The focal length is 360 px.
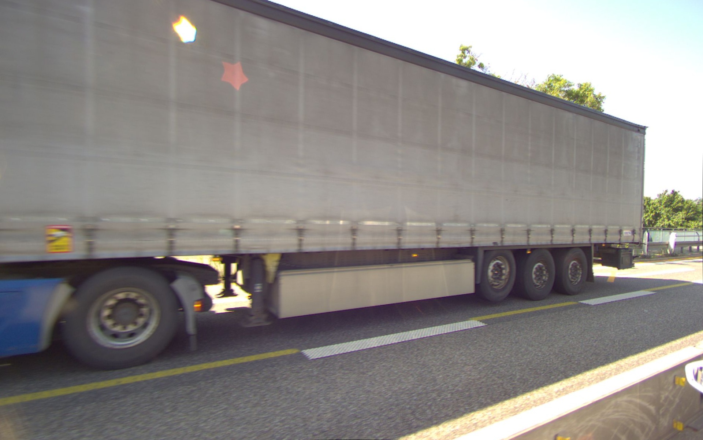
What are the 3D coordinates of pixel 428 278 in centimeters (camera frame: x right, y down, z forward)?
(118, 86, 577)

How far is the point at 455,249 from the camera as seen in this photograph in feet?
22.5

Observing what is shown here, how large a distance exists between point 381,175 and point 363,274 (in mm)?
1387

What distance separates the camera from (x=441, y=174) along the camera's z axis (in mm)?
5786

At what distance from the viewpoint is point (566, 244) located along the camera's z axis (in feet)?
28.1

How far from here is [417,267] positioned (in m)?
5.66

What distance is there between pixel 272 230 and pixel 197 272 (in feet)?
3.11

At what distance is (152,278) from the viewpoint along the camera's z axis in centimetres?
373

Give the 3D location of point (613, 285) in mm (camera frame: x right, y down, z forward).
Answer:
(6439, 1486, 8954)

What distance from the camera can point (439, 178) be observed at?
19.0ft

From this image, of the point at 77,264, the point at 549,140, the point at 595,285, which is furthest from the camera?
the point at 595,285

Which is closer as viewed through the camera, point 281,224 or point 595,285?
point 281,224

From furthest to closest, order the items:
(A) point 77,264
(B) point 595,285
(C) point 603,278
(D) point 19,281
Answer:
(C) point 603,278
(B) point 595,285
(A) point 77,264
(D) point 19,281

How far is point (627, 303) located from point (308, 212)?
6.55 metres

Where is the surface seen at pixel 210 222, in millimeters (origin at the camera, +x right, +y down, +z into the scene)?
(-1584, -2, 3982)

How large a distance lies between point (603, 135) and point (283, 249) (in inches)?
323

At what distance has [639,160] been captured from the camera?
947cm

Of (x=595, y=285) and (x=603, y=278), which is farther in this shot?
(x=603, y=278)

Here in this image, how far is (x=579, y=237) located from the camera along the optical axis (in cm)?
796

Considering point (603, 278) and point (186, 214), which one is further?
point (603, 278)

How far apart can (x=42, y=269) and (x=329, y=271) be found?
3165mm

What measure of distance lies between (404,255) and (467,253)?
62.9 inches

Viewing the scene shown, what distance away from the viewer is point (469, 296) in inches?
286
